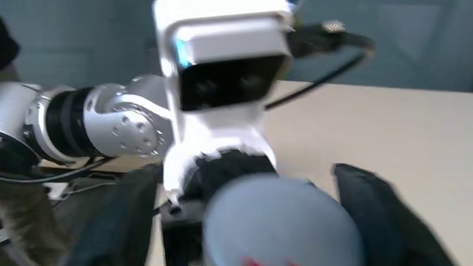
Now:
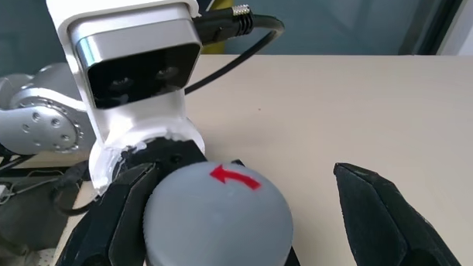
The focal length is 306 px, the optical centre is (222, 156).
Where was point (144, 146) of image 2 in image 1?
[219, 156]
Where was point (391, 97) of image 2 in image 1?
[465, 134]
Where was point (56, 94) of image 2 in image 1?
[146, 101]
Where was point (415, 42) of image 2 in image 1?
out of view
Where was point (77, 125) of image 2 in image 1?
[159, 131]
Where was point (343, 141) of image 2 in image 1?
[407, 176]
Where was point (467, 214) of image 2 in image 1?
out of view
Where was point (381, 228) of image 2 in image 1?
on the gripper
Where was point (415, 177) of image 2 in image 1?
out of view
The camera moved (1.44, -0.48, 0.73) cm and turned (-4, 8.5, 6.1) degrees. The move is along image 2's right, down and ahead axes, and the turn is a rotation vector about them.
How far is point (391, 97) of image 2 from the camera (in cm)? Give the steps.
In image 1: (465, 134)
Lens distortion: small
With the camera's turn undone = (465, 134) rotated by (4, -8.5, -6.1) degrees = (396, 94)
Shift in x = 396 - 391 = 5 px, too small to triangulate
Estimated depth ≈ 52.1 cm
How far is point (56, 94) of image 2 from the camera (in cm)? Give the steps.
In image 1: (146, 101)
Lens distortion: small
With the camera's turn undone = (146, 101) rotated by (4, -8.5, -6.1) degrees = (87, 87)
Shift in x = 87 - 56 = 31 px
Pixels from centre = 87 - 222 = -135 px
Depth = (focal length · move right - pixels from centre · move ahead) / shift = (306 · 1.44 - (-135) · 0.73) / 31 = (440.64 - (-98.55)) / 31 = 539.19 / 31 = 17.4 cm
